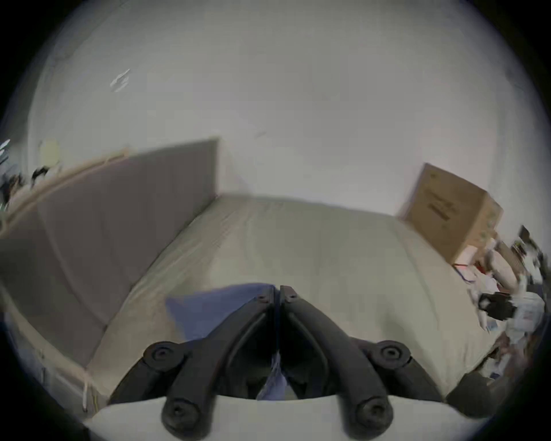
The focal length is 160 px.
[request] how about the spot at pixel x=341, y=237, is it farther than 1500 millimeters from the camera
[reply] No.
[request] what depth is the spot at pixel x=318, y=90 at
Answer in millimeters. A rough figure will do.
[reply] 742
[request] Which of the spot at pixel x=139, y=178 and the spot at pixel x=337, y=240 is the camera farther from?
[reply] spot at pixel x=337, y=240
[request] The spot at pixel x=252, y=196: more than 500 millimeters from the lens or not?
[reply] Yes.
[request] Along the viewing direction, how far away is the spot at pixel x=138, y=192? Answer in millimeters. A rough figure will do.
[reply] 362
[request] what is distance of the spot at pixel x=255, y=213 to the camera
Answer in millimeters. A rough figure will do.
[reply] 889
